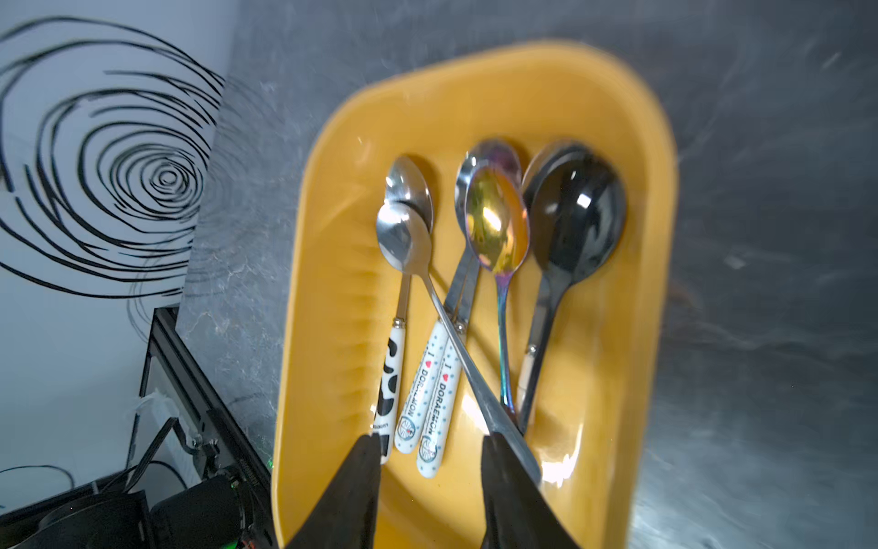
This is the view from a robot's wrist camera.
how far left or right do the fingers have to go to be in line with the steel spoon at (498, 229)
Tell me briefly. -> Maybe 32 millimetres right.
How far to go forward till I'm level with the silver spoon at (407, 189)? Tell me briefly. -> Close to 126 millimetres.
Give me the in-plane correction for aiming the gripper at the silver spoon at (407, 189). Answer in a sentence. -> Jog 16 millimetres left and 47 millimetres up.
what's the forward distance to the steel spoon at (498, 229) from the fingertips along the gripper's axis
Answer in a sentence. -> The steel spoon at (498, 229) is 80 millimetres ahead.
